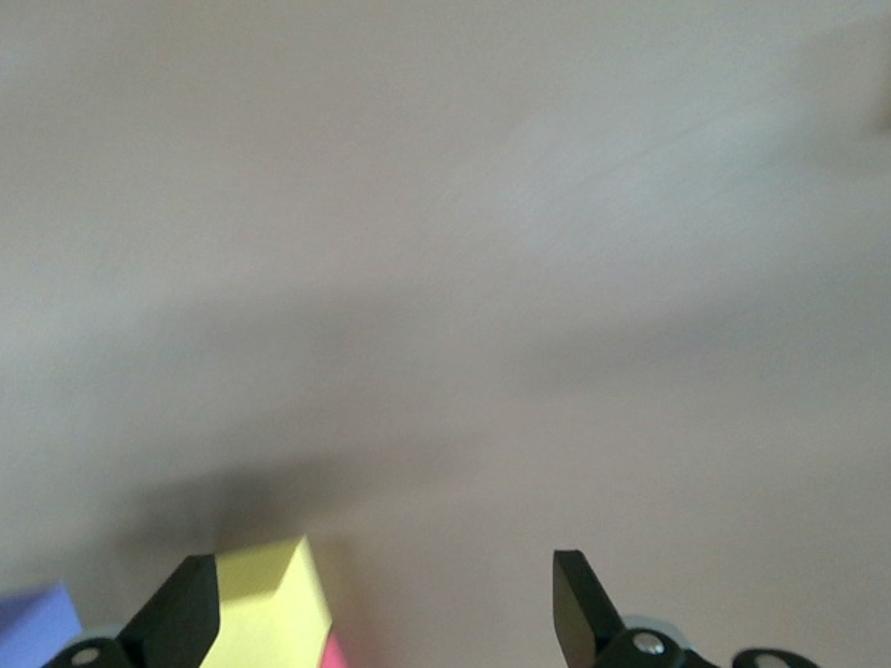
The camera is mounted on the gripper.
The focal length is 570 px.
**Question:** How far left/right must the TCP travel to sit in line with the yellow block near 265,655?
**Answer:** 7.1 centimeters left

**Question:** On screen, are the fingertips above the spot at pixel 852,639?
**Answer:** yes

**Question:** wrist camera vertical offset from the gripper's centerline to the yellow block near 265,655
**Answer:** 11.2 centimeters down

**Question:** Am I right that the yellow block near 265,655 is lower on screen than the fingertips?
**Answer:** yes

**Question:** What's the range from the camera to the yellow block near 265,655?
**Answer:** 29.6 centimeters

